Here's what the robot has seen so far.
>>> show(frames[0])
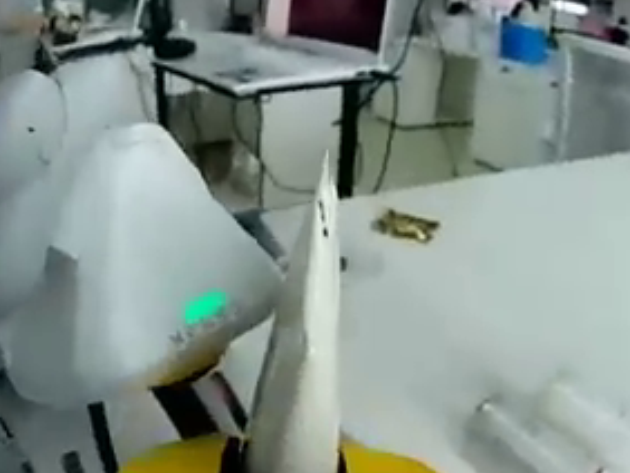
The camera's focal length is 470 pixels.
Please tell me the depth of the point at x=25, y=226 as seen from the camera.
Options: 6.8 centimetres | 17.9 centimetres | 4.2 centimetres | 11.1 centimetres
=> 6.8 centimetres
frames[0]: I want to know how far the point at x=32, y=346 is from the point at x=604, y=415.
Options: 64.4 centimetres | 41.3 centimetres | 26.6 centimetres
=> 26.6 centimetres
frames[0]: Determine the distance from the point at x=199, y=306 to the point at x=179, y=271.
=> 0.8 centimetres
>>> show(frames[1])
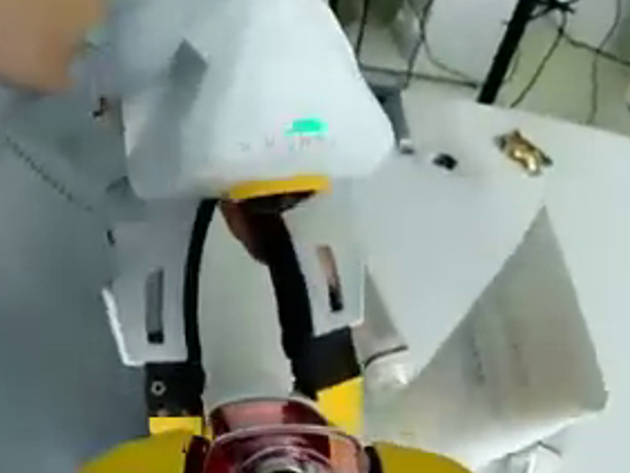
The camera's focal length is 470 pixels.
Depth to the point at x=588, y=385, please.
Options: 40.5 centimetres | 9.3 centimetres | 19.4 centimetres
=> 9.3 centimetres
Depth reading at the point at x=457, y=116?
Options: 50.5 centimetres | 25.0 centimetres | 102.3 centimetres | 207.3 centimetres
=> 50.5 centimetres
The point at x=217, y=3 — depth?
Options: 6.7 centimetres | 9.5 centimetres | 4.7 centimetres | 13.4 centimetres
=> 9.5 centimetres
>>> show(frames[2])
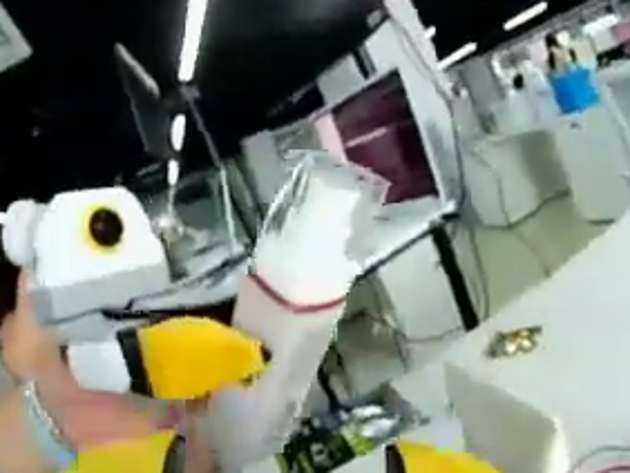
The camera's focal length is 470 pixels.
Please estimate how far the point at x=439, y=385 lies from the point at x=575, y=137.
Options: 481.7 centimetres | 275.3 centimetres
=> 275.3 centimetres
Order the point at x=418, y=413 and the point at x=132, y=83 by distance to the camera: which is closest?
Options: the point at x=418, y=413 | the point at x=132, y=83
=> the point at x=418, y=413
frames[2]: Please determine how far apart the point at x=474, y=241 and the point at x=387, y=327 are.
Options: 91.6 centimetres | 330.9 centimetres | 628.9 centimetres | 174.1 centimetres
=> 174.1 centimetres
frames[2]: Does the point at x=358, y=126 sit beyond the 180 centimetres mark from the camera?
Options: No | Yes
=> No
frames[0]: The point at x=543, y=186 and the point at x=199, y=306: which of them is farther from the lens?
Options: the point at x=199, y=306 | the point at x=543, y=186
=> the point at x=543, y=186
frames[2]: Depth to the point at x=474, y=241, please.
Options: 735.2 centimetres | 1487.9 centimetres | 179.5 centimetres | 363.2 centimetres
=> 363.2 centimetres
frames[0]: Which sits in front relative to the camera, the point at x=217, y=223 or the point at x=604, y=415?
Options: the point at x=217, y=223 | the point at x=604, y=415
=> the point at x=217, y=223
